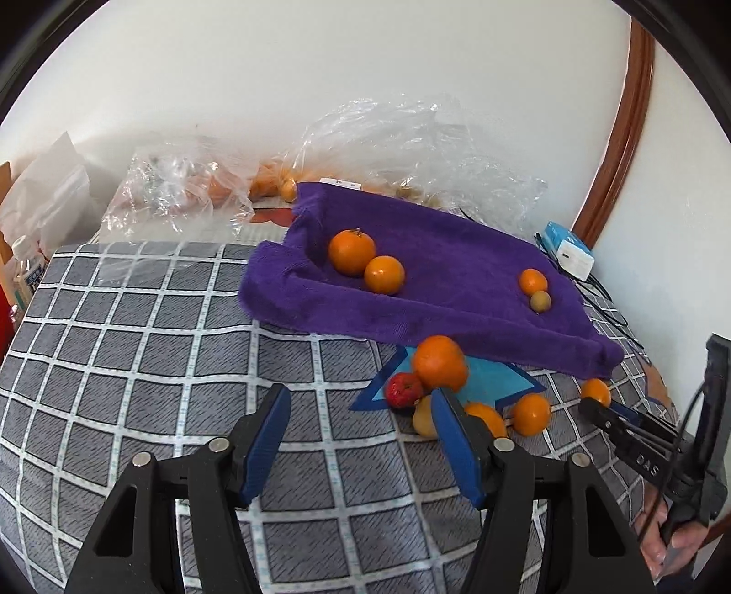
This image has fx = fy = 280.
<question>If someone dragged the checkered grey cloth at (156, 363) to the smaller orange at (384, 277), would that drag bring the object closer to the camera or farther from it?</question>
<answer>farther</answer>
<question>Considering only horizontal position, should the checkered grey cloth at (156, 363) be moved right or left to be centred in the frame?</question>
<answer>right</answer>
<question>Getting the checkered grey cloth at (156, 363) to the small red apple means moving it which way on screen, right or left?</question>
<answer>right</answer>
